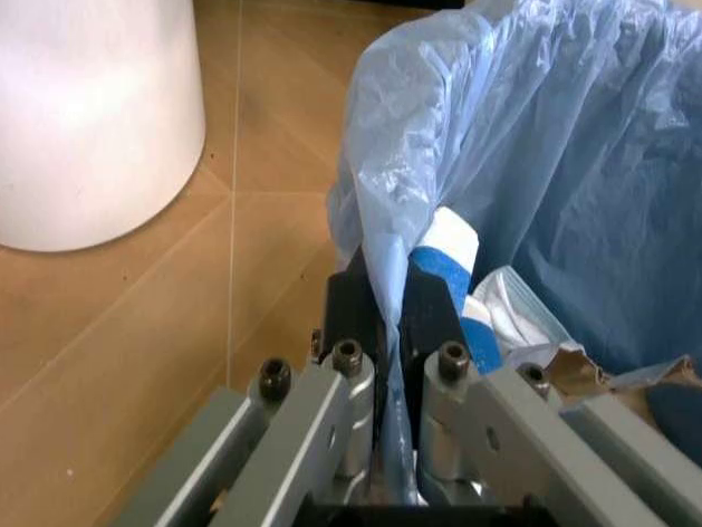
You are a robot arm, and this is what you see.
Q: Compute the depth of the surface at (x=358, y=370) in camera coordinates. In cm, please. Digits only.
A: 8.5
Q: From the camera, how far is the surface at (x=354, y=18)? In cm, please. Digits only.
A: 78.2
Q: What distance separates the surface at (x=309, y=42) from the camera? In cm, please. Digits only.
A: 72.1
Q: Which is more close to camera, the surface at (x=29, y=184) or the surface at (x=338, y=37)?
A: surface at (x=29, y=184)
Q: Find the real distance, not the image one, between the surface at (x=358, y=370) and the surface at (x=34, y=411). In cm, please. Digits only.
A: 45.3
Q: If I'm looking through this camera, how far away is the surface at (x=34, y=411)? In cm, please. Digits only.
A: 37.5
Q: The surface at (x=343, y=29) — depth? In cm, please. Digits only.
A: 75.9
